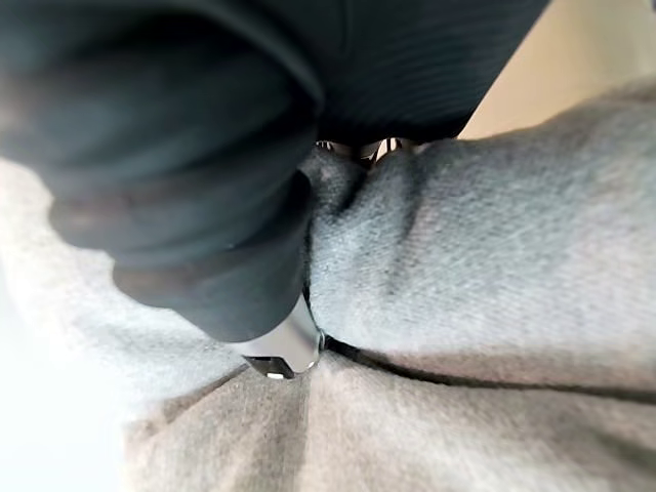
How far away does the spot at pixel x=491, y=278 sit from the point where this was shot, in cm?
I'd say 7.1 cm.
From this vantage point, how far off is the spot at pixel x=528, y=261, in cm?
Around 6.7 cm.
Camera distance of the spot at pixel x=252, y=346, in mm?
Maybe 85 mm.
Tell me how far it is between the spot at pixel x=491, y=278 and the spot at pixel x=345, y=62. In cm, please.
roughly 5.6 cm
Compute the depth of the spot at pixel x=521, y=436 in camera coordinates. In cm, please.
That's 6.9 cm.
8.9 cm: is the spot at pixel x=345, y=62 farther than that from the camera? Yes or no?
no
